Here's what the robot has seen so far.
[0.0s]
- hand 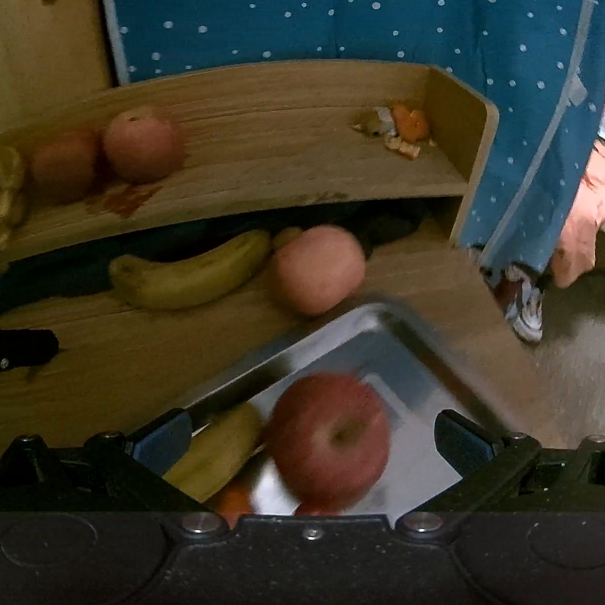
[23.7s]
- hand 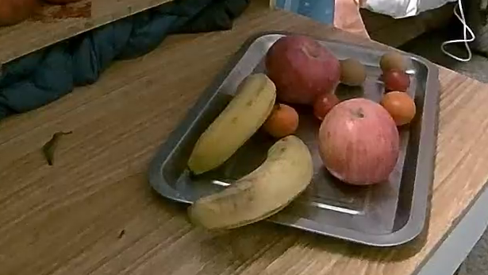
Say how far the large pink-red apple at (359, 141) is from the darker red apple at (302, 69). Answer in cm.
11

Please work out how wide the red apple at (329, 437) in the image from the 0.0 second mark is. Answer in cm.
6

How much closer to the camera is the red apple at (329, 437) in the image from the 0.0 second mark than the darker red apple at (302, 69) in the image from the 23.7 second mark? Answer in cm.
34

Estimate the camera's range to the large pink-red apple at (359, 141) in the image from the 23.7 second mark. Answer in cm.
44

